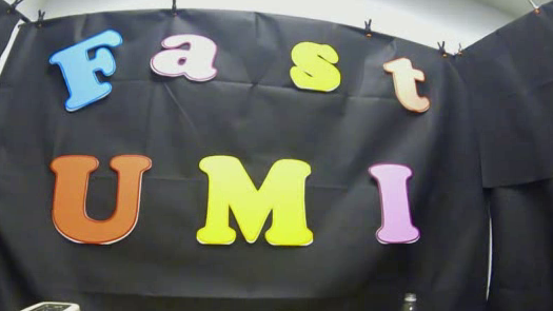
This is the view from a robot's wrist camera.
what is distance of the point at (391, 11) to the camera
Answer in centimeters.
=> roughly 140.0 cm
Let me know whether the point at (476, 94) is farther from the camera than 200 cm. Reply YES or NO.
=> NO
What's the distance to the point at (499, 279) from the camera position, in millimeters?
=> roughly 868 mm
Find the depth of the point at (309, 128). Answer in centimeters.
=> roughly 104.1 cm
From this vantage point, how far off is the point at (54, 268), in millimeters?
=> roughly 721 mm
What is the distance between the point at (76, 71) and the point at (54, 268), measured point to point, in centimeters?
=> roughly 71.2 cm
